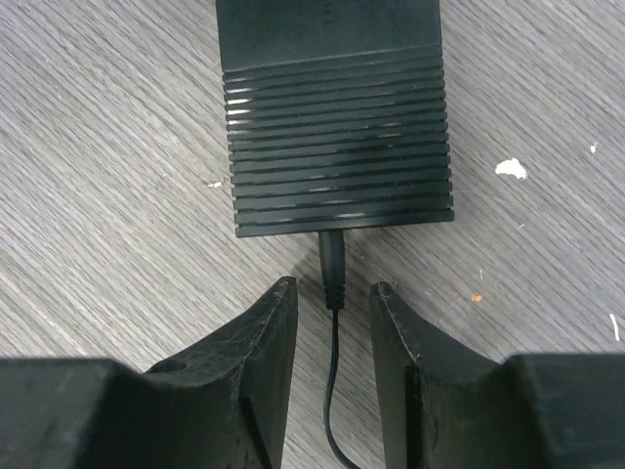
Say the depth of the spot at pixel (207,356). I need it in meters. 0.081 m from the camera.
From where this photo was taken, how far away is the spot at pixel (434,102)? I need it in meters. 0.116 m, roughly.
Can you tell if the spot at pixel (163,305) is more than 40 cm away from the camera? No.
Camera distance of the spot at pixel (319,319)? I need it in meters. Roughly 0.154 m from the viewpoint.
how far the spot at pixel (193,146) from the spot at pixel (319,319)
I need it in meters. I'd say 0.078 m.
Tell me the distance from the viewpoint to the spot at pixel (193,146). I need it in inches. 6.2 in, roughly.
